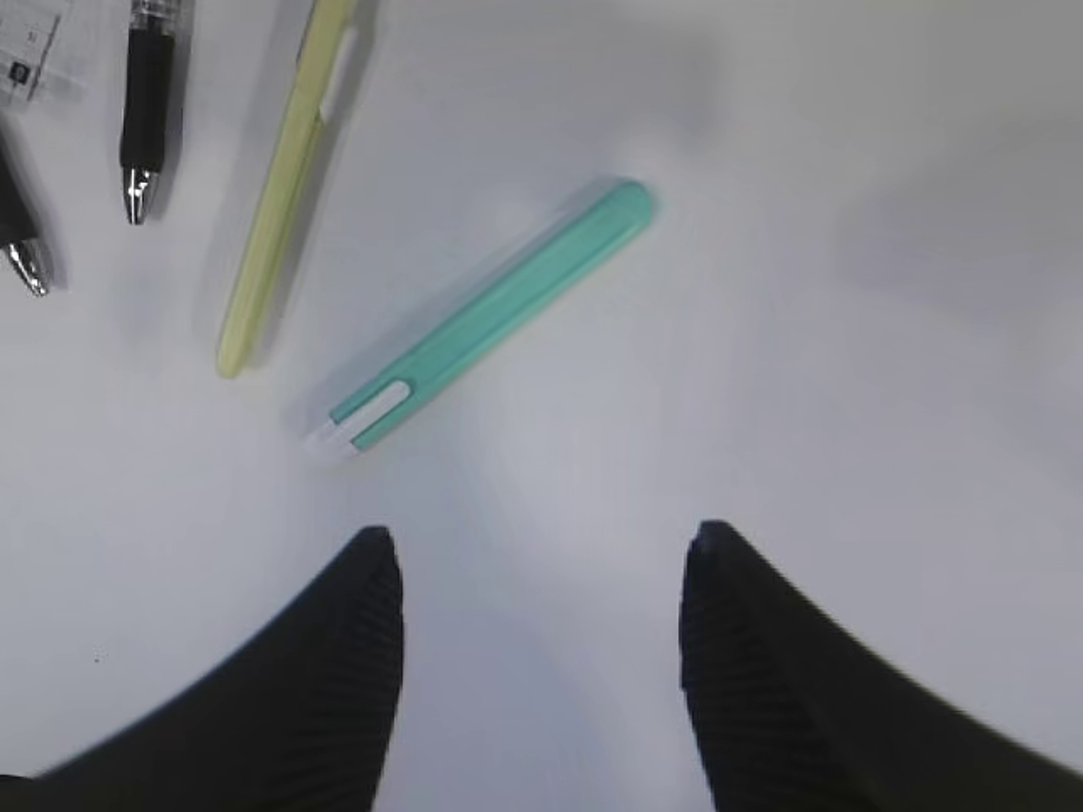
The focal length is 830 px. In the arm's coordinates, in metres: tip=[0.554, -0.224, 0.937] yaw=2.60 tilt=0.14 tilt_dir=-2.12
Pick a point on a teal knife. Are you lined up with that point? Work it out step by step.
Teal knife: at (489, 312)
Spot straight below the gripper: (527, 324)
Offset right in the picture ≈ -0.012 m
Offset up in the picture ≈ 0.006 m
Picture right, in the arm's axes = (cos(yaw), sin(yaw)) = (cos(2.60), sin(2.60)) = (-0.857, 0.516)
Picture up, in the arm's axes = (-sin(yaw), cos(yaw)) = (-0.516, -0.857)
Move = offset right × picture right + offset up × picture up = -0.012 × (-0.857, 0.516) + 0.006 × (-0.516, -0.857) = (0.007, -0.011) m
Target = tip + move = (0.554, -0.224) + (0.007, -0.011) = (0.561, -0.235) m
Length of the move = √(0.007² + (-0.011)²) = 0.013 m
Lined up (within 0.02 m)? 0.013 < 0.02, so yes
